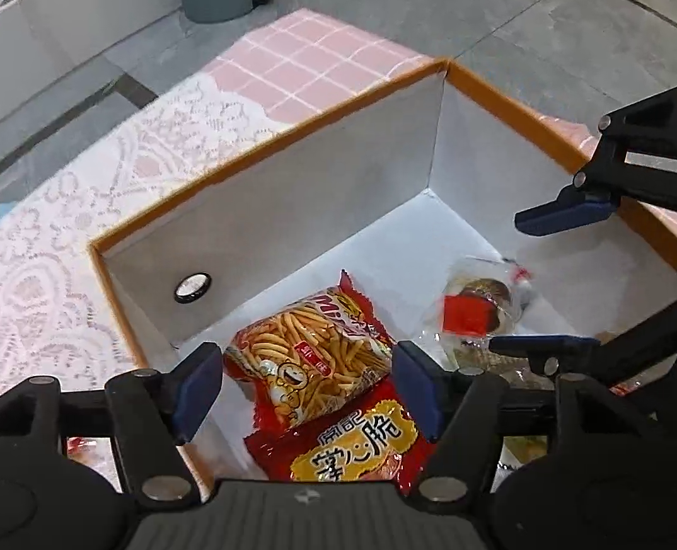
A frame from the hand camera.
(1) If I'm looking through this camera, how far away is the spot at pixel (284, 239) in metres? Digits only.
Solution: 0.260
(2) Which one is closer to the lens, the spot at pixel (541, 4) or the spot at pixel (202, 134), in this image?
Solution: spot at pixel (202, 134)
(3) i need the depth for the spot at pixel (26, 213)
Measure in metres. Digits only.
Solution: 0.329
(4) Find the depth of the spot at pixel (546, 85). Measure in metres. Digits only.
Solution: 1.012
